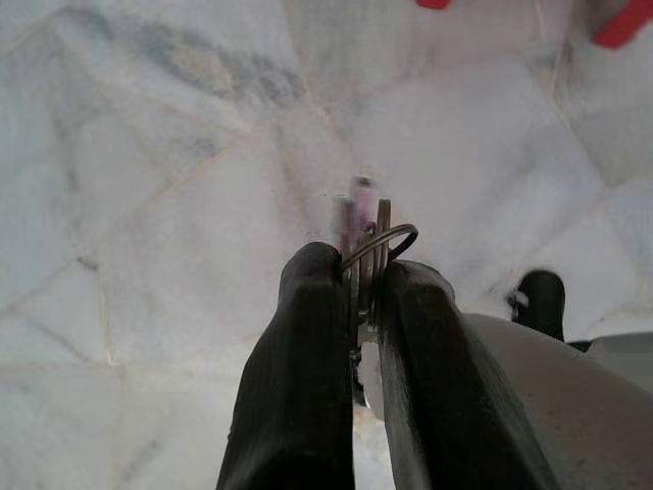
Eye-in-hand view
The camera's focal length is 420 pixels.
The camera sees pixel (162, 265) at a depth of 0.650 m.
The distance between the camera and the marble floor @ (152, 205) comes out to 0.647 m.
The 3D distance between pixel (26, 42) and pixel (162, 265) comes to 0.415 m.
The distance from the camera to pixel (636, 56) is 0.634 m.
The scene depth at pixel (94, 438) is 0.662 m.
The scene depth at pixel (26, 42) is 0.652 m.
